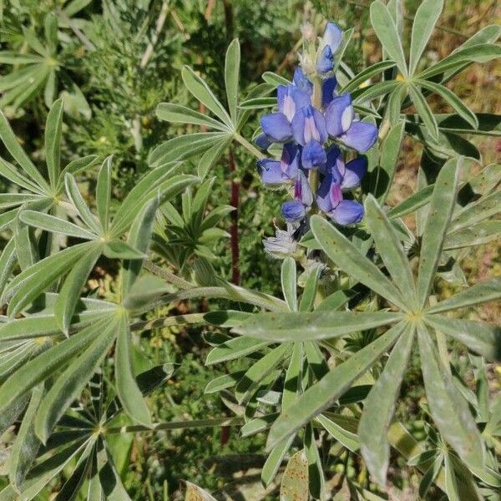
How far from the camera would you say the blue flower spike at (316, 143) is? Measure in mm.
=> Maybe 350 mm.
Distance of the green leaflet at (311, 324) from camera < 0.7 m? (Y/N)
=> Y
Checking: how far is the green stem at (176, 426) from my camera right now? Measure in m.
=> The green stem at (176, 426) sits about 0.414 m away.
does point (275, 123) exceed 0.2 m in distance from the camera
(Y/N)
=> Y
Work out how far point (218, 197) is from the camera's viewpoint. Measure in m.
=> That's 0.573 m.
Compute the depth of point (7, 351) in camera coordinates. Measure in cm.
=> Roughly 36.4 cm from the viewpoint.
